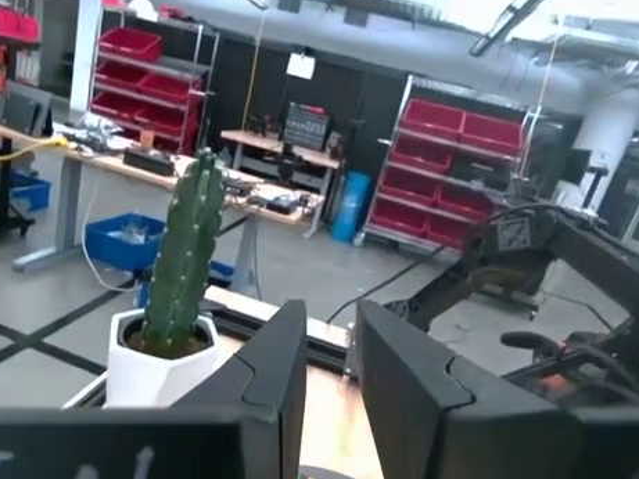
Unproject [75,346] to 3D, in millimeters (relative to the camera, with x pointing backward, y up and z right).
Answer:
(-2007, -500, -1137)

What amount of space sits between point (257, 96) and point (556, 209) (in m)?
4.855

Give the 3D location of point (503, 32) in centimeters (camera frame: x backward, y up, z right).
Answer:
(-452.5, 203.8, 180.4)

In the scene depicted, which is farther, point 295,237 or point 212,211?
point 295,237

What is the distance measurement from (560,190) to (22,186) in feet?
14.167

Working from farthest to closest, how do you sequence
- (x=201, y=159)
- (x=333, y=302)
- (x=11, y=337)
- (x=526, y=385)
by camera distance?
1. (x=333, y=302)
2. (x=11, y=337)
3. (x=526, y=385)
4. (x=201, y=159)

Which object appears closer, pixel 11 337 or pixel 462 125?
pixel 11 337

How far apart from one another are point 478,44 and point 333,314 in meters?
3.348

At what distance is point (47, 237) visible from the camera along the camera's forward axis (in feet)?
9.796

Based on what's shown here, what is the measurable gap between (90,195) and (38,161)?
61.2 centimetres

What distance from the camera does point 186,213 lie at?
478 millimetres

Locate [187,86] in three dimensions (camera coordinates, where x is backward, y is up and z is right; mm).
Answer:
(-4678, 1621, -1399)

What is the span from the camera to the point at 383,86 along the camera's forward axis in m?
4.758

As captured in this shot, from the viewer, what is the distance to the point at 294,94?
4940 mm

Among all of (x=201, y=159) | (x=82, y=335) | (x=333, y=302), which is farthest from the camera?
(x=333, y=302)

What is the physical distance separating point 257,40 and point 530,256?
16.438 feet

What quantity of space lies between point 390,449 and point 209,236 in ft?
1.466

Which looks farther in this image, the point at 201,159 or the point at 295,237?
the point at 295,237

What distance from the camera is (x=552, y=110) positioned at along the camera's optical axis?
15.100 feet

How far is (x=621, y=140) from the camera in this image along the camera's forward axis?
445.0 centimetres

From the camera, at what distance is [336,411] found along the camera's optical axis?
718mm

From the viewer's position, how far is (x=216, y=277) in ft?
8.688

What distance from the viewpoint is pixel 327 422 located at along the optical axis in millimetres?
686
